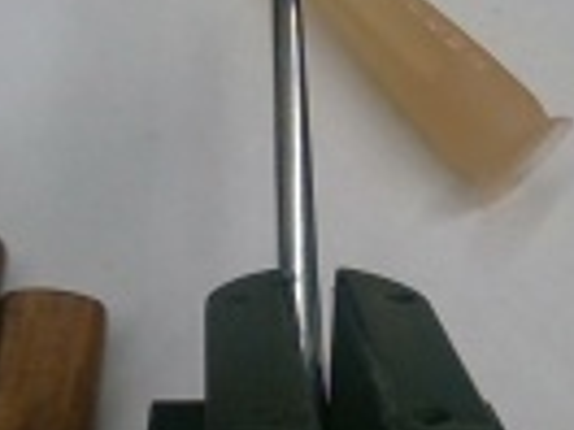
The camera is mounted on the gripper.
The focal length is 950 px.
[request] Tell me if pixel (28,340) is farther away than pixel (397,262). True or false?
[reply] false
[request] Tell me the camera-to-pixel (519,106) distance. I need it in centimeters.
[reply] 17.0 centimeters
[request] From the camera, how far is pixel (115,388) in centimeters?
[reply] 14.3 centimeters
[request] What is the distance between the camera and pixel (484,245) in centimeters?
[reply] 17.2 centimeters
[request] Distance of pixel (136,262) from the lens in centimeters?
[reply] 15.5 centimeters
